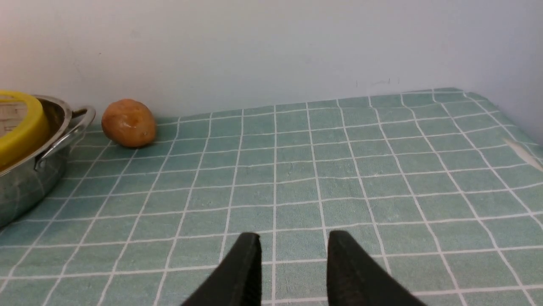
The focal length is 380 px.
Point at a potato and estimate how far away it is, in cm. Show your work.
Pixel: (129, 123)
Opposite edges: (104, 112), (156, 134)
Apparent size = √((156 − 104)² + (134 − 112)²) = 56 px
Real size ≈ 7.1 cm
Distance = focal length × real size / apparent size = 380 × 7.1 / 56 = 48.2 cm
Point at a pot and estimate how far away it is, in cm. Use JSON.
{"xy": [25, 178], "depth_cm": 39.2}
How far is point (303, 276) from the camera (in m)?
0.310
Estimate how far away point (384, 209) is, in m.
0.370
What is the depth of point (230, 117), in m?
0.573
